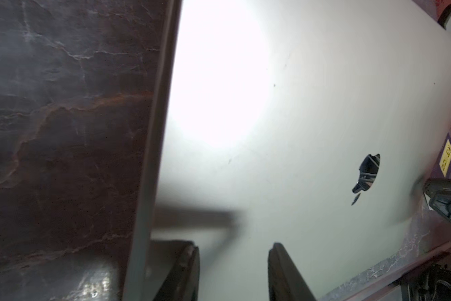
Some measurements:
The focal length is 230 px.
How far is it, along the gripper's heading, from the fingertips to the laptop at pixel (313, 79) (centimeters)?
4.2 cm
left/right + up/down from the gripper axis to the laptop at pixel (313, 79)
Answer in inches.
1.5 in to the right; 2.3 in up
